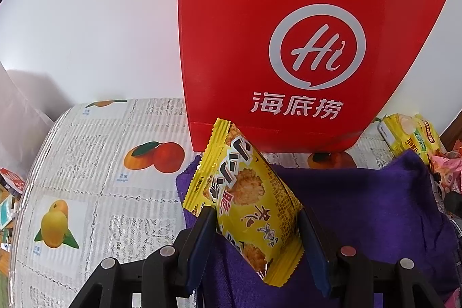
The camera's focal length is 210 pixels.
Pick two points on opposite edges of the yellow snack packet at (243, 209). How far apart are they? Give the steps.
Actual size ≈ 4.2 cm
Endpoints: (221, 233), (276, 174)
Apparent size = √((276 − 221)² + (233 − 174)²) = 81 px
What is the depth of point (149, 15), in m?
0.195
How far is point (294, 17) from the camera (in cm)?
12.2
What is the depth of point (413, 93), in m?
0.333
